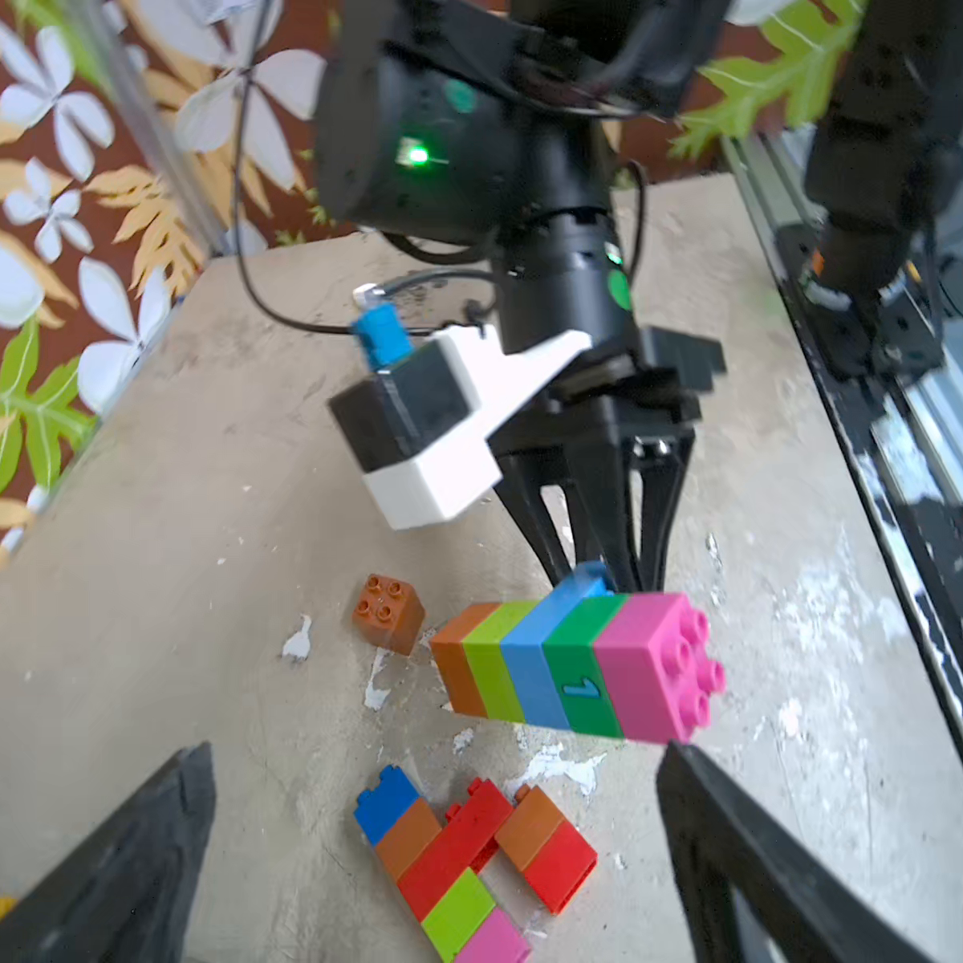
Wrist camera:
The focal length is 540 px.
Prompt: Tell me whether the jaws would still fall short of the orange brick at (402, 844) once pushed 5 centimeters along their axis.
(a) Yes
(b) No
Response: a

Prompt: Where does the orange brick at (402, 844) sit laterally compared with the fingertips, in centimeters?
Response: Left by 2.0 centimeters

